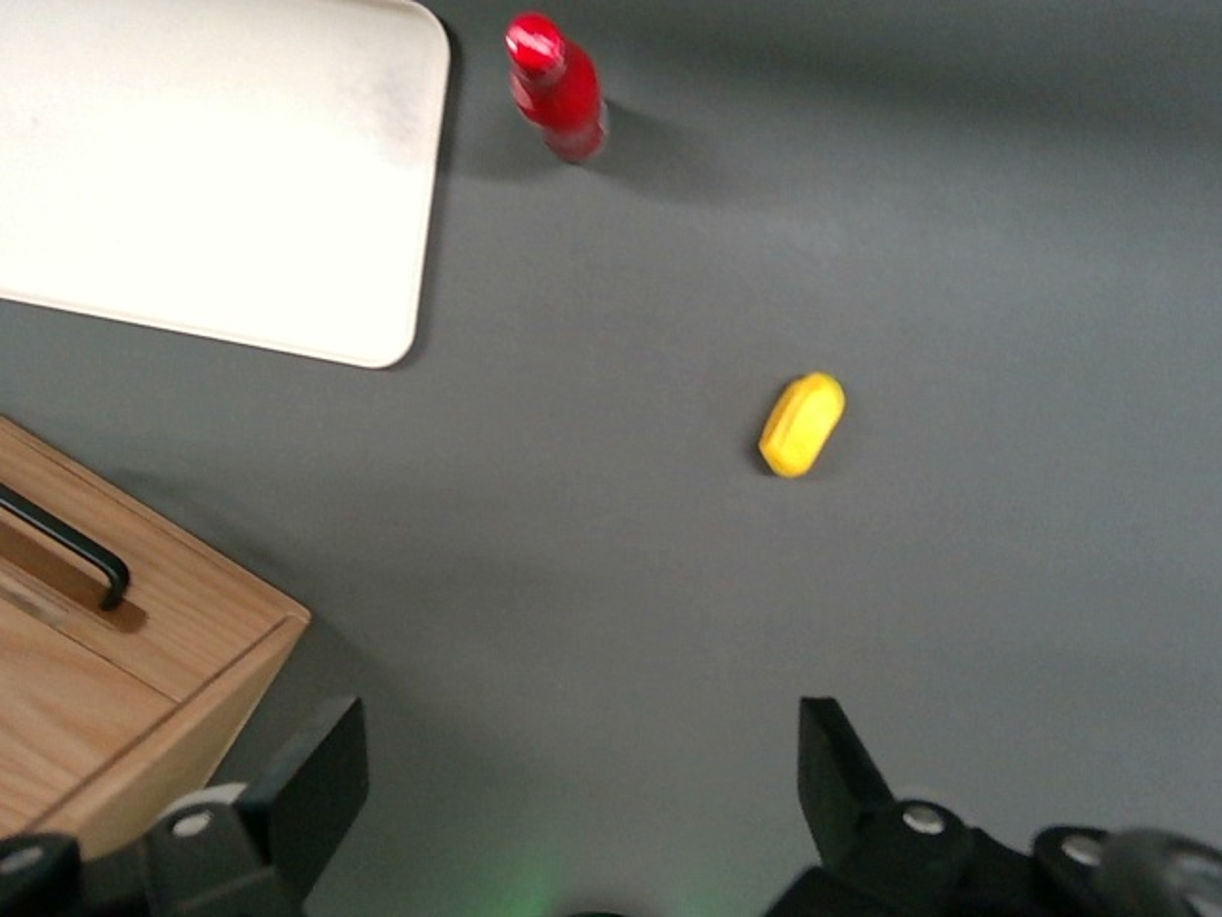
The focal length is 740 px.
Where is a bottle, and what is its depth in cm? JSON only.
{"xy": [554, 81], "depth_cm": 39.3}
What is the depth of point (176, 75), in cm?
53.5
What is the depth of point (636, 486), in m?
0.593
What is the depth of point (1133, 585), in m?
0.605
